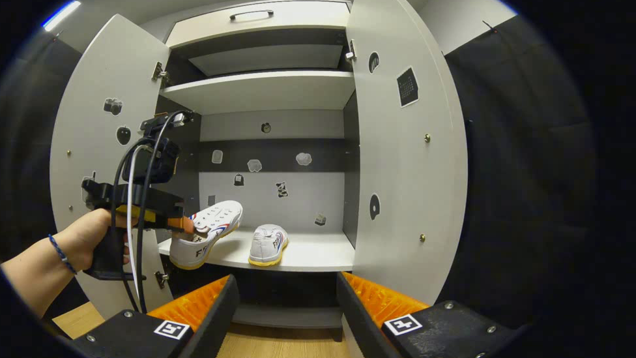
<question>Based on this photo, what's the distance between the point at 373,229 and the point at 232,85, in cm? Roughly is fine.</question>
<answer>About 46 centimetres.</answer>
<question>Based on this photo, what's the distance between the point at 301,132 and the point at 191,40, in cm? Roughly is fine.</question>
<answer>About 47 centimetres.</answer>
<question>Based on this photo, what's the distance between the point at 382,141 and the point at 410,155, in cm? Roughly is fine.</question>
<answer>About 8 centimetres.</answer>
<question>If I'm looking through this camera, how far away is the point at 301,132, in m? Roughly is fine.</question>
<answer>The camera is 0.66 metres from the point at 301,132.</answer>
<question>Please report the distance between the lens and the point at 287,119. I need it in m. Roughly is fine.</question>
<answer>I'd estimate 0.66 metres.</answer>
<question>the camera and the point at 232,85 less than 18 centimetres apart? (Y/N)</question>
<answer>N</answer>
